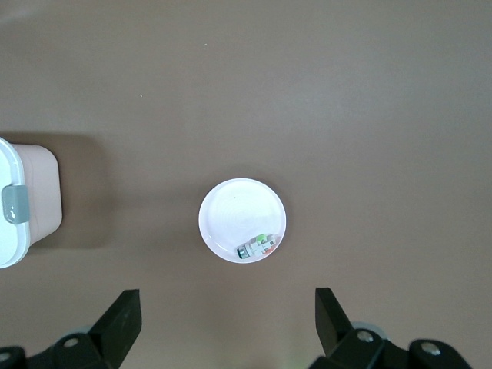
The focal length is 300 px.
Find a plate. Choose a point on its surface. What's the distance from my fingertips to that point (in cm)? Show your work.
Where the fingertips would meet: pixel (227, 294), depth ~ 16.4 cm
Plate: pixel (241, 211), depth ~ 63.7 cm
Ahead = object depth - fingertip depth = 63.7 - 16.4 = 47.3 cm
Right of the fingertips ~ -0.2 cm
Down from the fingertips ~ -0.6 cm
Straight-line distance = sqrt(ahead**2 + right**2 + down**2) = sqrt(47.3**2 + (-0.2)**2 + (-0.6)**2) = 47.3 cm
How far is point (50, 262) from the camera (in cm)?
68.0
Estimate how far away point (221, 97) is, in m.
0.60
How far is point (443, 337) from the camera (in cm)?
66.0
